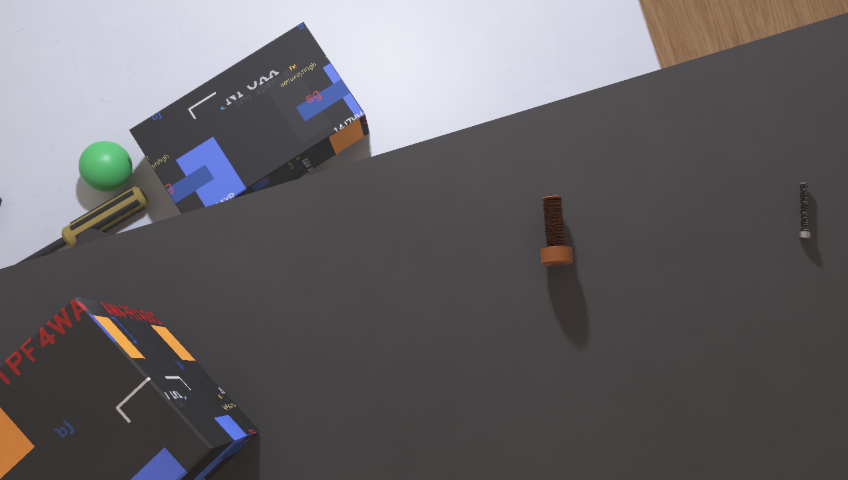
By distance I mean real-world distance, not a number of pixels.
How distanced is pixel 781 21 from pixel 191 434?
1665mm

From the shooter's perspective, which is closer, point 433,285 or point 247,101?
point 433,285

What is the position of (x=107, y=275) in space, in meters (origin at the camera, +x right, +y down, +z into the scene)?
(-0.127, 0.014, 0.362)

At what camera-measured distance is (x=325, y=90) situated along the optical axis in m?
0.722

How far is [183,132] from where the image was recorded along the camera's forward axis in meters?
0.718

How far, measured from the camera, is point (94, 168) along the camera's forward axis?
2.401ft

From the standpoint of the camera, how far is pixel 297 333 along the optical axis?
0.358 m

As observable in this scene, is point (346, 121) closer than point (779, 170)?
No

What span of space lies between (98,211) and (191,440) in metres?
0.521

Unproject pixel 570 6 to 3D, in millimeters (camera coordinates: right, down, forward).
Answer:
(129, -206, 794)

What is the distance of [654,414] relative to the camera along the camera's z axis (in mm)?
353

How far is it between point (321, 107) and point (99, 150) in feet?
0.613

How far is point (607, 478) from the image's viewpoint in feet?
1.147

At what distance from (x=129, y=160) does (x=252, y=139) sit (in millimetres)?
115

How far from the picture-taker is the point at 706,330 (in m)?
0.358

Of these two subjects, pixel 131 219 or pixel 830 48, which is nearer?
pixel 830 48

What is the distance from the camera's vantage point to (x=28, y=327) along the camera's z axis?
35.9 cm

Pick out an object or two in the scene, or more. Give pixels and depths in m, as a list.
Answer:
- bolt (554,234): 0.354 m
